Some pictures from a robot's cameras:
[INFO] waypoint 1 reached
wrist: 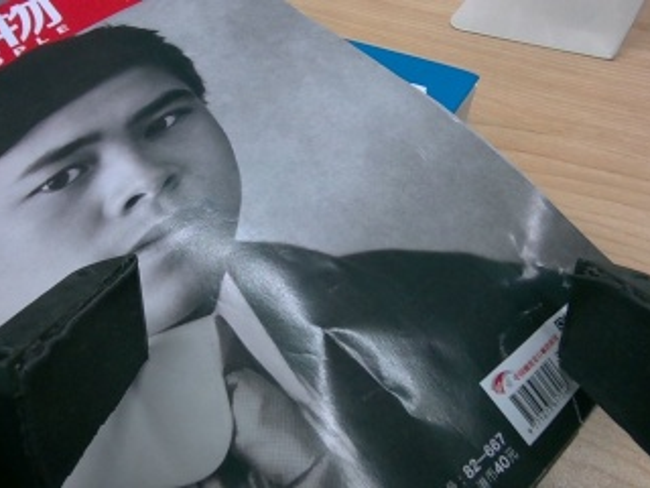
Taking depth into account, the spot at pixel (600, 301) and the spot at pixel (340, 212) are 2.3 inches apart.
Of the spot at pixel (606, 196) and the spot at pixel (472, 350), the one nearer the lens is the spot at pixel (472, 350).
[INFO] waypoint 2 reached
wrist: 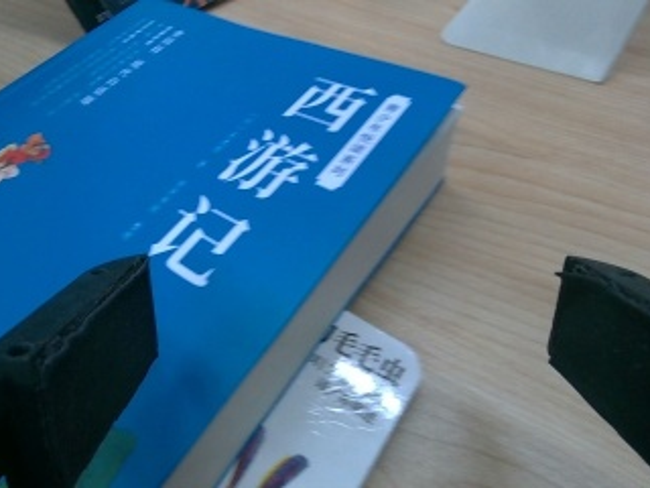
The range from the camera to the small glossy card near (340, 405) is 5.1 inches.
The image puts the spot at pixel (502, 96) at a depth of 8.3 inches.
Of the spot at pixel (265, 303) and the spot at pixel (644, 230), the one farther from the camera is the spot at pixel (644, 230).
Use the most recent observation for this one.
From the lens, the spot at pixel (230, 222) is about 5.0 inches away.
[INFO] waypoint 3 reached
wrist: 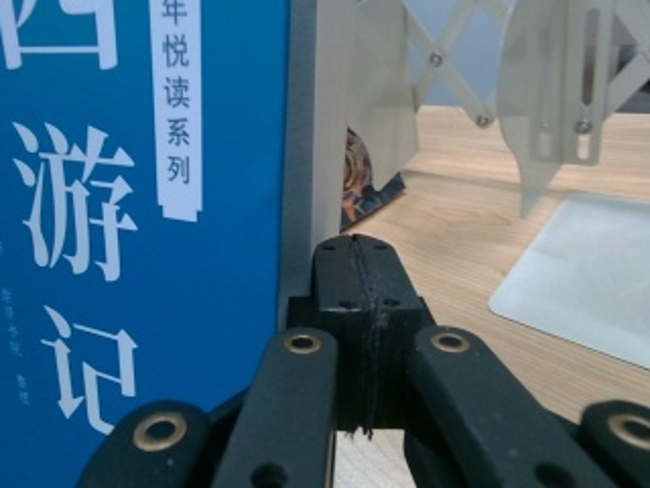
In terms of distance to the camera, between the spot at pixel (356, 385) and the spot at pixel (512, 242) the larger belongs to the spot at pixel (512, 242).
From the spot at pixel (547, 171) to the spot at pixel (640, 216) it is 2.4 inches.
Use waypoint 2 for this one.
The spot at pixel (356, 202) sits 5.0 inches from the camera.
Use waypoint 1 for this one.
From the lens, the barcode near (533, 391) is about 3.3 inches away.
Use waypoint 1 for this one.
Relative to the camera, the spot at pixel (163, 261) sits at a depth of 3.9 inches.
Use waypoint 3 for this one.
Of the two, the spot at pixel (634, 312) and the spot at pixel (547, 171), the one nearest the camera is the spot at pixel (634, 312).
